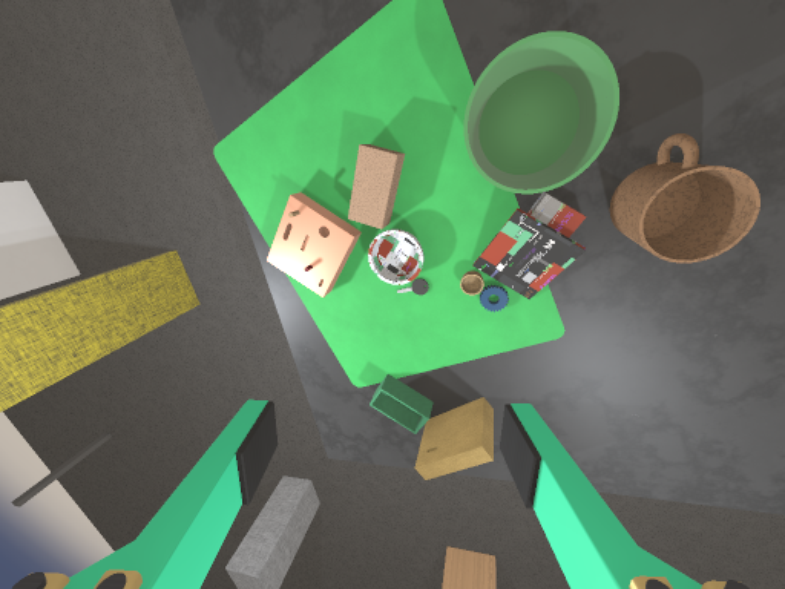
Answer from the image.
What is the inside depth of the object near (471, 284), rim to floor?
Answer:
1.3 cm
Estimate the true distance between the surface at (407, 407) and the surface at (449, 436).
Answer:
10.0 cm
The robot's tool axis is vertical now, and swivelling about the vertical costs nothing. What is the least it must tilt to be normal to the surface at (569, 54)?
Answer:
86°
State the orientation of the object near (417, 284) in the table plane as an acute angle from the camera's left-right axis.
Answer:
38°
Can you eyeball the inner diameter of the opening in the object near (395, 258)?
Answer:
6.8 cm
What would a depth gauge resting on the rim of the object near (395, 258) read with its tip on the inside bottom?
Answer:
1.8 cm
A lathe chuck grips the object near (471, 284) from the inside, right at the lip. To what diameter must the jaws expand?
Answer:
2.7 cm
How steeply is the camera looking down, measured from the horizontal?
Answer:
61°
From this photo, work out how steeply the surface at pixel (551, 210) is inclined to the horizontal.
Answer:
1°
